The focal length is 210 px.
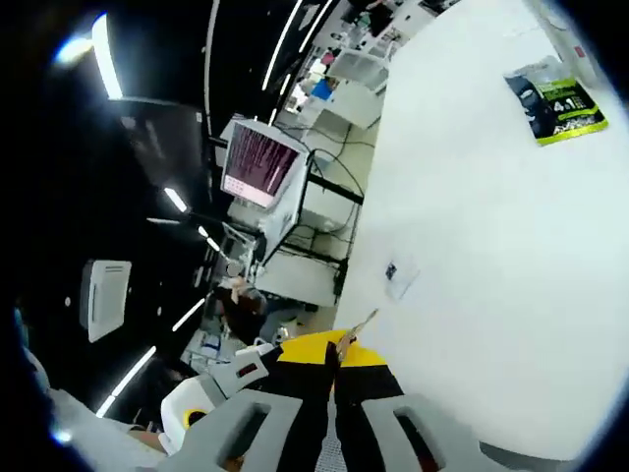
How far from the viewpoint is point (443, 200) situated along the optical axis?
0.240m

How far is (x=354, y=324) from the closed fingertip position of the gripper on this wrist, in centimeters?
21.5

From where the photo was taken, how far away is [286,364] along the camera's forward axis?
0.079 m

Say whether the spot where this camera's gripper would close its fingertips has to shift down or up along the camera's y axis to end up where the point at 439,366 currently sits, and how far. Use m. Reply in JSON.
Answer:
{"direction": "down", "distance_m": 0.067}

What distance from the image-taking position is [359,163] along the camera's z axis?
2531mm

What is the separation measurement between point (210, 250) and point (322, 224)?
3.958 meters

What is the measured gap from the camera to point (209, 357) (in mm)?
3860

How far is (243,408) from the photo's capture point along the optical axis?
4.5 centimetres

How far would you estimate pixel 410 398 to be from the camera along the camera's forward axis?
50 millimetres

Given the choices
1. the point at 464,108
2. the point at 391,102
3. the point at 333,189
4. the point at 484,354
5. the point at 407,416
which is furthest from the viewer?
the point at 333,189

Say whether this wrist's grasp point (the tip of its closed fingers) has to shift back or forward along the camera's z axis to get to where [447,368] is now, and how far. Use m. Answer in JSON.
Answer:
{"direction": "forward", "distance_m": 0.028}

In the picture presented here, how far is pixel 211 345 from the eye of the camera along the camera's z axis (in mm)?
4032

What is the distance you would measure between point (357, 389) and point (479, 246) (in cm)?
19.1

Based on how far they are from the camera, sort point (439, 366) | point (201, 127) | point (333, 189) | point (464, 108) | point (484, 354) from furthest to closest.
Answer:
point (333, 189) → point (201, 127) → point (464, 108) → point (439, 366) → point (484, 354)

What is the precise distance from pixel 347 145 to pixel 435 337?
3612mm

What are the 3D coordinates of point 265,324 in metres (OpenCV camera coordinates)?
(-0.640, 0.800, 1.971)

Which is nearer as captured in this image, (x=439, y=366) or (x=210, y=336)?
(x=439, y=366)

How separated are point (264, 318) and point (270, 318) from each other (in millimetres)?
72

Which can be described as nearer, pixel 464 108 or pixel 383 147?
pixel 464 108

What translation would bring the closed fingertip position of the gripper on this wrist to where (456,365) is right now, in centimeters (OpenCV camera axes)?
(11.3, 6.0, 2.1)

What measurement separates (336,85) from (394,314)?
2.810 metres

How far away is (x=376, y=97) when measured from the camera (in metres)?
1.987

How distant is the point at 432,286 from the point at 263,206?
70.9 centimetres

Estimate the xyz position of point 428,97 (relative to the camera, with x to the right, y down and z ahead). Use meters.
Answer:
(0.215, -0.316, 0.320)

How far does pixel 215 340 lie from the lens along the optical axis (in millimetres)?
4128

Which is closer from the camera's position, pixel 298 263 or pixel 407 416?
pixel 407 416

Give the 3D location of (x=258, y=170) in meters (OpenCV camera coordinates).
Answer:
(-0.226, -0.248, 0.624)
